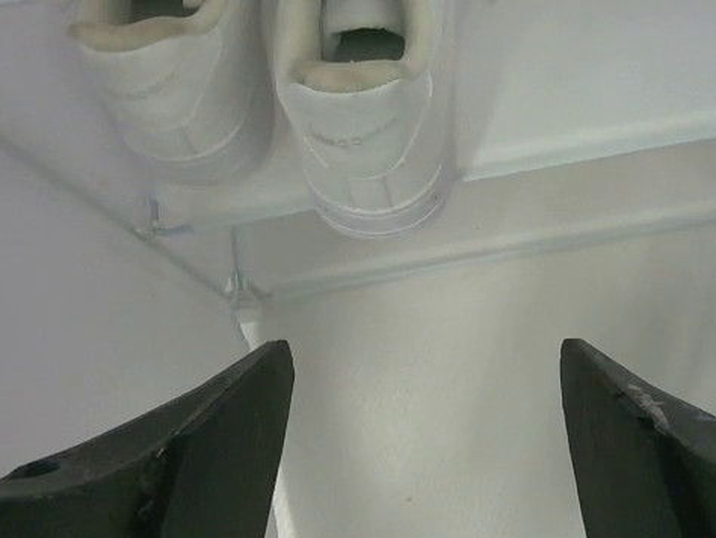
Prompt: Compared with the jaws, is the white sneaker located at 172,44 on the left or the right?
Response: left

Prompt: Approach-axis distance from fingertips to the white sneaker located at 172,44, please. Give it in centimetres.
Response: 13.3 cm

